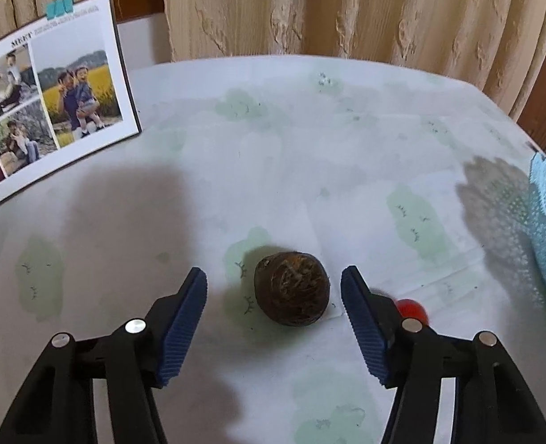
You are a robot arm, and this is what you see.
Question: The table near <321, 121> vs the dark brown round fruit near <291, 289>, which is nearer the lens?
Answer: the dark brown round fruit

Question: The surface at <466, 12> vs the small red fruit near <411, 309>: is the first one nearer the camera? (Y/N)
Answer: N

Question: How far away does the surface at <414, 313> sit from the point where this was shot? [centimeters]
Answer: approx. 12.3 centimeters

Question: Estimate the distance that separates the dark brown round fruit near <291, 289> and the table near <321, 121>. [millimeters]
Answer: approx. 182 millimeters

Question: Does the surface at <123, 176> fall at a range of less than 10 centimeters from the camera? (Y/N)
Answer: N

